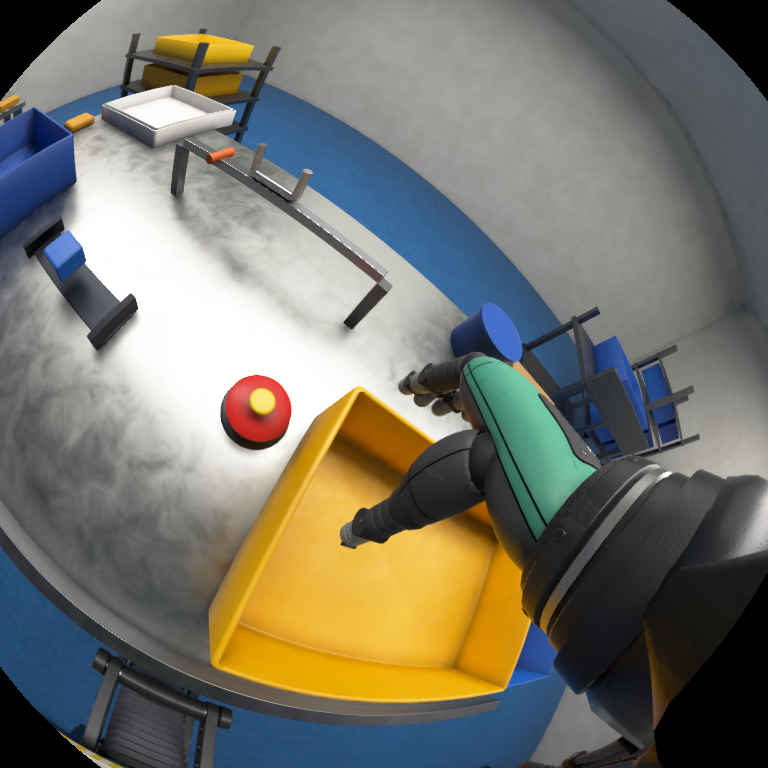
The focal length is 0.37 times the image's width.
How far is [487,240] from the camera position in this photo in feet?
11.871

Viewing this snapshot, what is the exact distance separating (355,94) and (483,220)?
2.695 metres

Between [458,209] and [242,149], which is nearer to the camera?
[242,149]

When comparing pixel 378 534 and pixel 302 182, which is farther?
pixel 302 182

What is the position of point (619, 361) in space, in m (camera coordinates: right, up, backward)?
(1.558, 0.149, -1.452)

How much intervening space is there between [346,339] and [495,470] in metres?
0.487

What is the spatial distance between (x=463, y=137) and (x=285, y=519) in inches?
170.25

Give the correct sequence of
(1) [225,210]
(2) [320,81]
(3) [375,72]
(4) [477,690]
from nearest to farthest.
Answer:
(4) [477,690] → (1) [225,210] → (3) [375,72] → (2) [320,81]

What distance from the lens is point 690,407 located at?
99.04 inches

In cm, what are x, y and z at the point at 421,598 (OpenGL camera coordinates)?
(6.8, -39.1, -42.0)

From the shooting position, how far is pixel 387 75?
7.319 feet

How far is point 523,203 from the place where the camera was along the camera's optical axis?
10.156ft

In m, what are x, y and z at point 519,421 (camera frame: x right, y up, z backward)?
(0.045, -0.012, -0.087)

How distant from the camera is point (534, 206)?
305.6 cm

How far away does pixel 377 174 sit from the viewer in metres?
2.671

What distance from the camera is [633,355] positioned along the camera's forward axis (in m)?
3.885

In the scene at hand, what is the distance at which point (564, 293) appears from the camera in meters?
3.812

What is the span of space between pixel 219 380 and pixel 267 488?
0.578 feet

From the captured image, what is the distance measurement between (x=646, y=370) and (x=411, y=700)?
3.353 meters

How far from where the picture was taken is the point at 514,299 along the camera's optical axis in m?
3.285

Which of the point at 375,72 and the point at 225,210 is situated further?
the point at 375,72

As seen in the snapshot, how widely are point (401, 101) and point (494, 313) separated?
159.67 inches

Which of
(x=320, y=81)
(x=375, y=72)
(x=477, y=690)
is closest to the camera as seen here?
(x=477, y=690)
